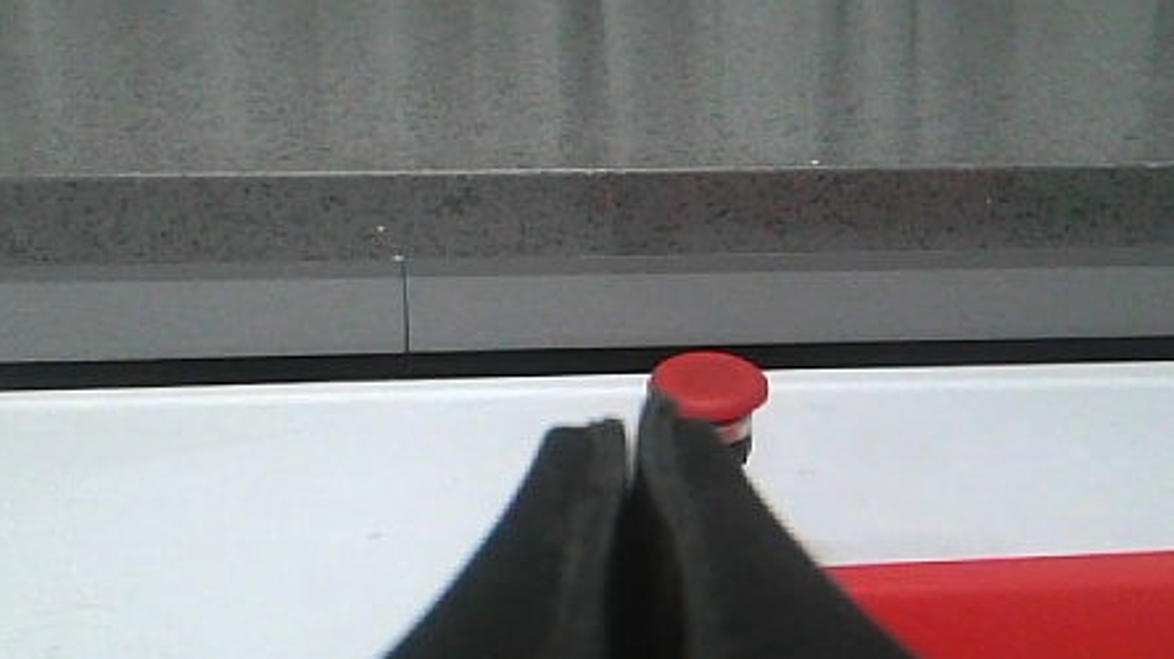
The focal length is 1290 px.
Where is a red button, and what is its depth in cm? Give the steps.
Location: (716, 386)
Opposite edges: (652, 374), (766, 396)
Size in the image = √((766 − 652)² + (396 − 374)²) = 116 px
Physical size ≈ 3.7 cm
Depth = focal length × physical size / size in the image = 1290 × 3.7 / 116 = 41.1 cm
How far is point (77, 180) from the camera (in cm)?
53.3
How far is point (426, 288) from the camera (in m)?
0.570
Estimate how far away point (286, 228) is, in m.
0.547
